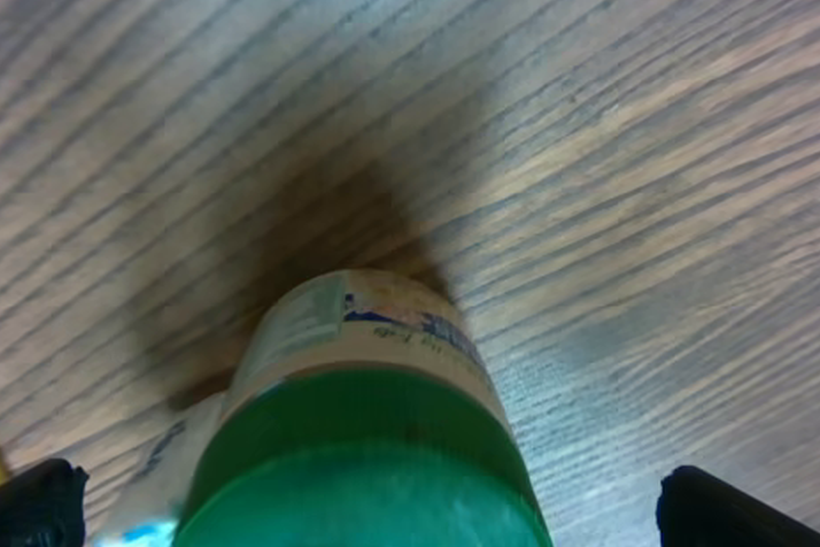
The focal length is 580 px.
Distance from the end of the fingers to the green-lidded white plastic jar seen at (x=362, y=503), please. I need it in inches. Something like 0.3 inches.
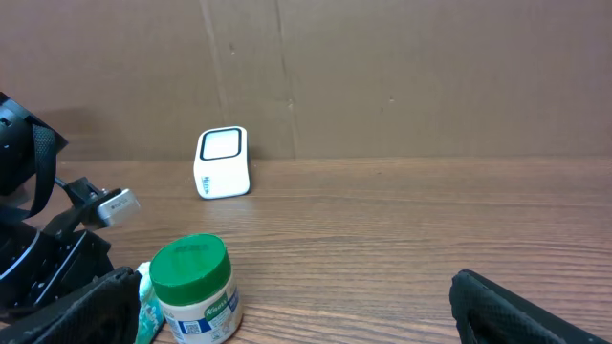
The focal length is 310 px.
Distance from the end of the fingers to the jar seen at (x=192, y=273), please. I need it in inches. Something like 7.2 inches.
